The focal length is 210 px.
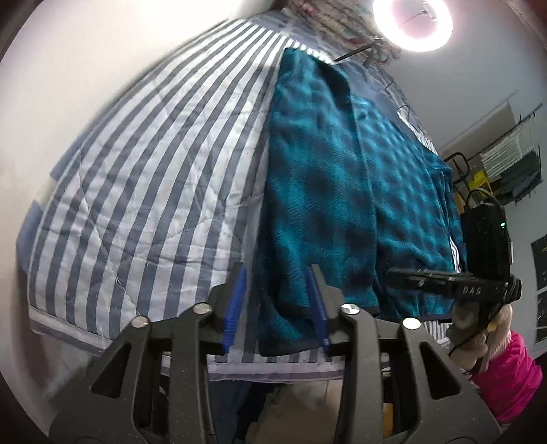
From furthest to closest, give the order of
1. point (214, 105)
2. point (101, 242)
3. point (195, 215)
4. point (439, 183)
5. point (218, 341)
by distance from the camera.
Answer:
point (439, 183) > point (214, 105) > point (195, 215) > point (101, 242) > point (218, 341)

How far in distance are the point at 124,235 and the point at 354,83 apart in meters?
0.687

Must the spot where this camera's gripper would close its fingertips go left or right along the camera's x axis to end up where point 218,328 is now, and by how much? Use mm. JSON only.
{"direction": "left", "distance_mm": 21}

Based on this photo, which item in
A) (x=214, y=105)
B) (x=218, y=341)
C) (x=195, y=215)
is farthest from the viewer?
(x=214, y=105)

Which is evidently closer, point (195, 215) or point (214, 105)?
point (195, 215)

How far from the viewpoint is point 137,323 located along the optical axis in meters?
0.063

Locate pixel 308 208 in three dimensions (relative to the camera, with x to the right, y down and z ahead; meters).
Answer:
(0.037, -0.010, 0.224)

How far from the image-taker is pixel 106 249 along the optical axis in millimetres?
138

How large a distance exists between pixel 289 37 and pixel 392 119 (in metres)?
0.465

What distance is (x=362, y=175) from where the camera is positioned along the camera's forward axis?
0.902 feet

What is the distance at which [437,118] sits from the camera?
1.390 m

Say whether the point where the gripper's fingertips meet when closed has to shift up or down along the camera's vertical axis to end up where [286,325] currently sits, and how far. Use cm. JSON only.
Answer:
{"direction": "down", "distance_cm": 5.1}

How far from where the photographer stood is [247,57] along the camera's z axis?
13.70 inches

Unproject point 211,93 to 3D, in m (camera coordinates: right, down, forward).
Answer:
(-0.090, -0.183, 0.261)

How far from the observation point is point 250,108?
0.933 ft

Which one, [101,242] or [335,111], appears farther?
[335,111]

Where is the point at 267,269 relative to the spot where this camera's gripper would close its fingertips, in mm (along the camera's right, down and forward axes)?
(-5, 12, 55)

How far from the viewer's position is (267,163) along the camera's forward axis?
255mm

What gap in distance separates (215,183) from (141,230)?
91 millimetres

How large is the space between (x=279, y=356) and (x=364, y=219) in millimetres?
184

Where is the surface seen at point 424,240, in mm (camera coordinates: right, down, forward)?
(307, 46, 348)

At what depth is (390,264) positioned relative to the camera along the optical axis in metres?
0.270

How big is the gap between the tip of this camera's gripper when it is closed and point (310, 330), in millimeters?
74

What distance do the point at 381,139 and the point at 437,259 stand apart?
11.37 inches

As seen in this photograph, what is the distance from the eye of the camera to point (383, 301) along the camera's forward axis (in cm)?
25.1

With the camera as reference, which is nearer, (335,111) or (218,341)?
(218,341)

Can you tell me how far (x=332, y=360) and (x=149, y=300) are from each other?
19.5cm
